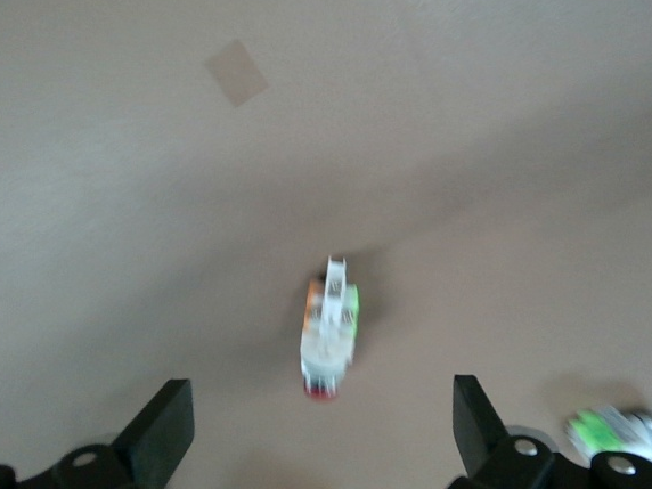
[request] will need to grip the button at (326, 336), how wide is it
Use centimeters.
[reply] around 3.2cm
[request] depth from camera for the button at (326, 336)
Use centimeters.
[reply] around 25.6cm
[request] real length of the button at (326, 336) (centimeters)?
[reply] around 8.7cm
